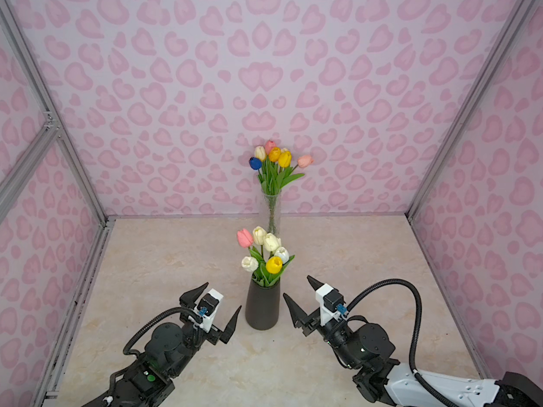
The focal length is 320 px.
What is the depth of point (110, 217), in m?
1.253
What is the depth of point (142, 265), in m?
1.088
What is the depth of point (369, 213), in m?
1.269
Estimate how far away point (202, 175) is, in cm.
111.9
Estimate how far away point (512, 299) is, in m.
0.845
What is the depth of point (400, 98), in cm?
93.0
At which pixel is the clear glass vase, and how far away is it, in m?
(271, 198), 1.038 m
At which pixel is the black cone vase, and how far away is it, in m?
(262, 309), 0.925 m
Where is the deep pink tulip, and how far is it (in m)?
(245, 238), 0.761 m
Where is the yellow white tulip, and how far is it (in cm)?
(260, 152), 96.4 cm
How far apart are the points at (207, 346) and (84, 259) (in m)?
0.572
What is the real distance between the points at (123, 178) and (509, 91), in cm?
115.1
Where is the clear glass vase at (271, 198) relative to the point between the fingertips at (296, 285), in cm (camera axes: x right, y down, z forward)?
-2.8, -24.1, 29.1
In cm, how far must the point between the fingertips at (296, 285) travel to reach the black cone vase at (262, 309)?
21.0
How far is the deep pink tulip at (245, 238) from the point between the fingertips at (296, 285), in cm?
16.0
